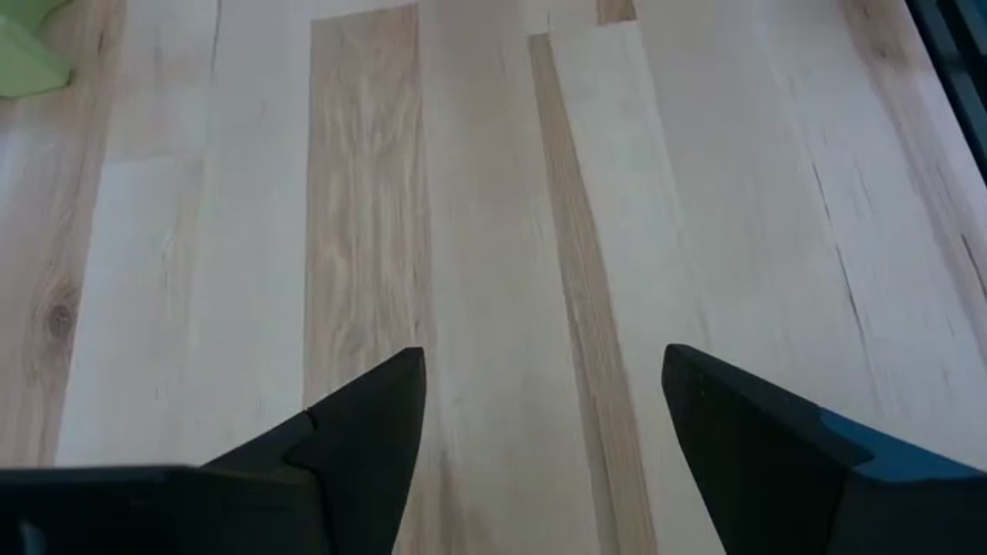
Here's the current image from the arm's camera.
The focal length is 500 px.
Should the jaws be shifted right to match up with the light green notched wooden block? True or false?
False
Does the robot need to move its hand up or down, as its camera sees things, to point at the light green notched wooden block?
Up
Determine the axial distance between the fingertips and the light green notched wooden block. Measure in centimetres.
12.7 cm
